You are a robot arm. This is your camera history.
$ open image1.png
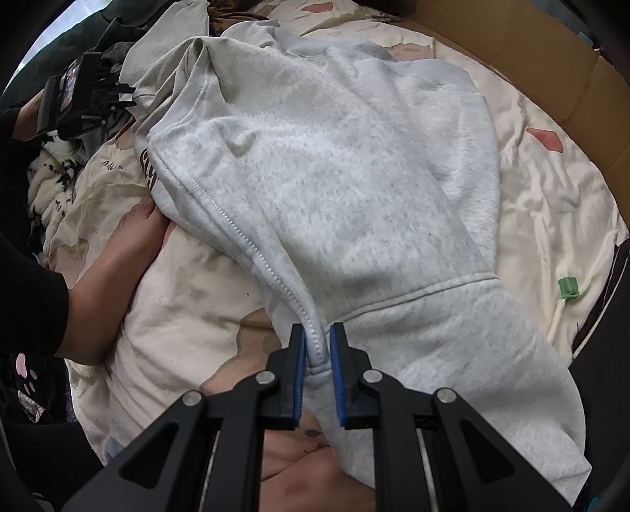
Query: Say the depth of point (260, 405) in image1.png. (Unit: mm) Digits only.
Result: 66
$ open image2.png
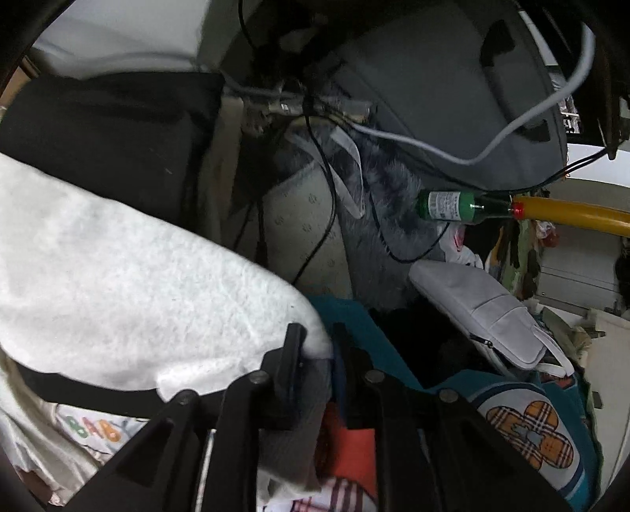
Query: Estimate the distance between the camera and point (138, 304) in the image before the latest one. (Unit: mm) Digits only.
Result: 208
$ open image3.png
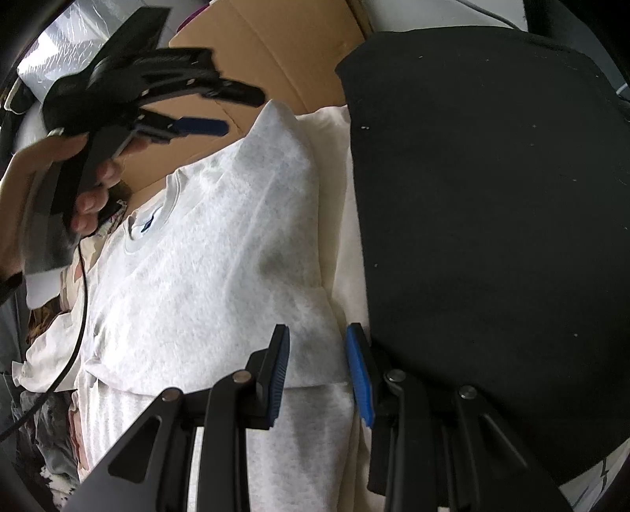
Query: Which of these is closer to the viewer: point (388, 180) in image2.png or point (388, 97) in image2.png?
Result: point (388, 97) in image2.png
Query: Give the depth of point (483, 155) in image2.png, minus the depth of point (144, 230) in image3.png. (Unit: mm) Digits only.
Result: -146
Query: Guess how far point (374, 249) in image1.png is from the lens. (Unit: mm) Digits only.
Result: 130
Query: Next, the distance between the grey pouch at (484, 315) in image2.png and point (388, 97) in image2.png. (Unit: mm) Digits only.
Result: 364
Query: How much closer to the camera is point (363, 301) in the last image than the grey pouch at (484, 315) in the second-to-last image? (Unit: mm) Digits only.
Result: 190
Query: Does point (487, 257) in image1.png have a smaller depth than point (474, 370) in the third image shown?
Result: nope
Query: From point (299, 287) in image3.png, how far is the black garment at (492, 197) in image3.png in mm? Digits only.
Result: 116
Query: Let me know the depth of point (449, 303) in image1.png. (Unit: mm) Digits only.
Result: 117
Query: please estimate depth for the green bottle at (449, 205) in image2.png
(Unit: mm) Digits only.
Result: 348
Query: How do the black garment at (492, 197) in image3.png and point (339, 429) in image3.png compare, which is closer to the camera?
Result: black garment at (492, 197) in image3.png
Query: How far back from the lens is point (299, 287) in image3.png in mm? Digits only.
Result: 147
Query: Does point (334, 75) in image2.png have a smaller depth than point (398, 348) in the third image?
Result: nope
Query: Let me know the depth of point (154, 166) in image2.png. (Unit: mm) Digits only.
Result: 125
